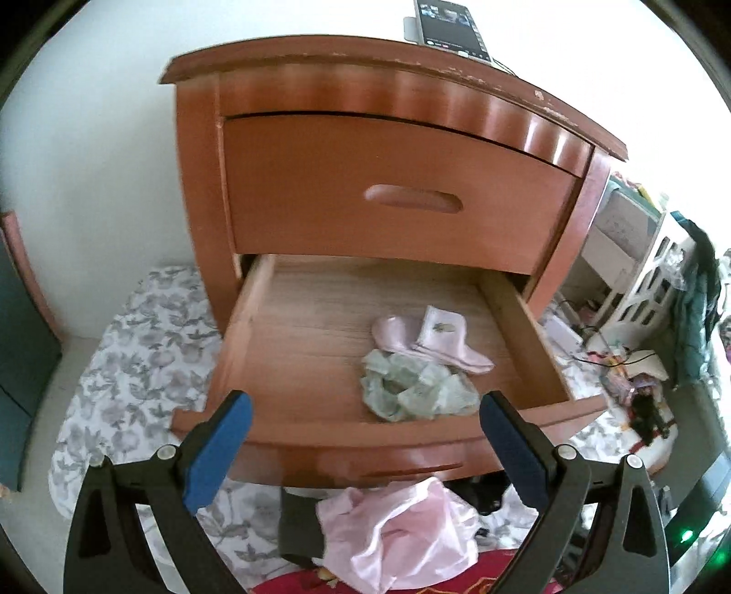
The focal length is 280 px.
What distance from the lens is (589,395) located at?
0.48 metres

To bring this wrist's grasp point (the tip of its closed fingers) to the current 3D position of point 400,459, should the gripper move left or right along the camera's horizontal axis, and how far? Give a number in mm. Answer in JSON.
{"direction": "right", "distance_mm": 26}

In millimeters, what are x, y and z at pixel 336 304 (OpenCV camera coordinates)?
(-37, -13, 371)

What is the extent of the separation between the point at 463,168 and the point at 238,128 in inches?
7.72

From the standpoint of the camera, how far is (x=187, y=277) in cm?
64.5

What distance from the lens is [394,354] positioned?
29.5cm

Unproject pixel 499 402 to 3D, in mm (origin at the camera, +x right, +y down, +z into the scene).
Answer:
(50, 33, 92)

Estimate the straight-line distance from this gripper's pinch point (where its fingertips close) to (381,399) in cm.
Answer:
14.1

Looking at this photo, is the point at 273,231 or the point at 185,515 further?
the point at 273,231

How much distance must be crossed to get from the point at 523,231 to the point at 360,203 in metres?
0.17

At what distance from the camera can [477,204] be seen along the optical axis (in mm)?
232

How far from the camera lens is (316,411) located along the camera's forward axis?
0.26m

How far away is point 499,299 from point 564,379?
180 mm

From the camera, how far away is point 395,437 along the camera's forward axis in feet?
0.54

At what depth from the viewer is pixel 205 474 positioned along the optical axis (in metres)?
0.07

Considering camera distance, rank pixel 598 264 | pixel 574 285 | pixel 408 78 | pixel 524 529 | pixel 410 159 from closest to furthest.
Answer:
pixel 408 78 → pixel 410 159 → pixel 524 529 → pixel 598 264 → pixel 574 285

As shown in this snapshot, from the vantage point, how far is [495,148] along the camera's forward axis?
194mm

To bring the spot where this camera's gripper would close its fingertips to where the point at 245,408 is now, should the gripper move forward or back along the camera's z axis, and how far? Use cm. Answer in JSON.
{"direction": "back", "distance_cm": 3.1}

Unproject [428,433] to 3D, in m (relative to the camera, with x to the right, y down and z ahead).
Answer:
(0.042, 0.078, 0.168)

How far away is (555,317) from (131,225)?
128.6 centimetres

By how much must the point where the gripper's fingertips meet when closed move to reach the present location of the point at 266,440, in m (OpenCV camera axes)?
(-0.059, 0.042, 0.020)

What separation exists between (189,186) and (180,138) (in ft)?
0.16

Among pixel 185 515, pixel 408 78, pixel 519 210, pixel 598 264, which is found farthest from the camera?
pixel 598 264

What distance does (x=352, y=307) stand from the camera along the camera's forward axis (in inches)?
14.61

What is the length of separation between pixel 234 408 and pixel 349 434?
3.52 inches

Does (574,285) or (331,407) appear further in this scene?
(574,285)

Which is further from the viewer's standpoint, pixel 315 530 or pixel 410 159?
pixel 315 530
